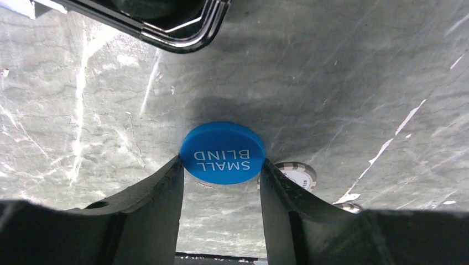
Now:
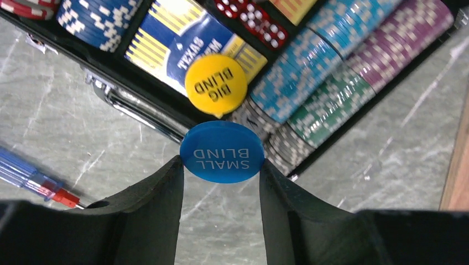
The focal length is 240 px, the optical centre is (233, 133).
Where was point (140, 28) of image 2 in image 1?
out of view
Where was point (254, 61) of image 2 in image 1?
out of view
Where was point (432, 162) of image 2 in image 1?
out of view
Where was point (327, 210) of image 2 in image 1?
on the gripper
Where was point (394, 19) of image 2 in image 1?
out of view
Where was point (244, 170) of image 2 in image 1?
moved
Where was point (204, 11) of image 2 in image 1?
out of view
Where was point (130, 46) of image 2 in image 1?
out of view
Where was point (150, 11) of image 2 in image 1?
out of view
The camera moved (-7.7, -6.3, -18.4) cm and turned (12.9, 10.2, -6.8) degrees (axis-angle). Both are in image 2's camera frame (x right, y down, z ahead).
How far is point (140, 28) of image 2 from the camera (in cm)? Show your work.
Same point in image 1: out of view, so can't triangulate
Estimated depth ≈ 17.3 cm
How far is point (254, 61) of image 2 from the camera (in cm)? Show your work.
Same point in image 1: out of view, so can't triangulate
Estimated depth ≈ 19.0 cm
